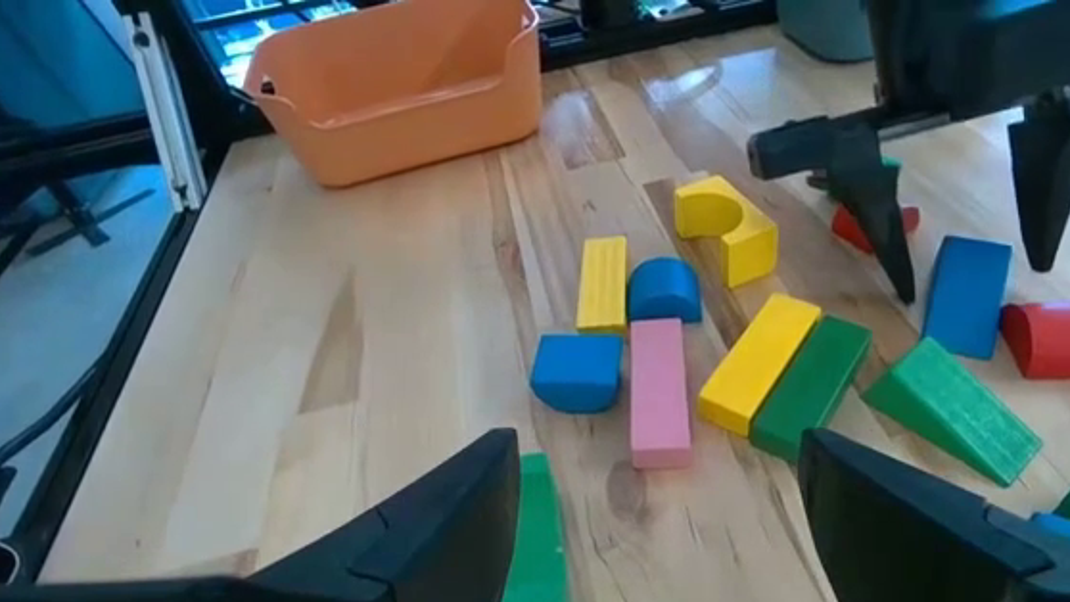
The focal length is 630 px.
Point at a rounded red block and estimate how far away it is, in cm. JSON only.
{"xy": [1053, 332], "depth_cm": 26.2}
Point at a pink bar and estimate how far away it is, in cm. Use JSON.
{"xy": [658, 355], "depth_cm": 28.5}
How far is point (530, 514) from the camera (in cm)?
22.9
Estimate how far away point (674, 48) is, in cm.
56.6
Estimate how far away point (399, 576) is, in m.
0.060
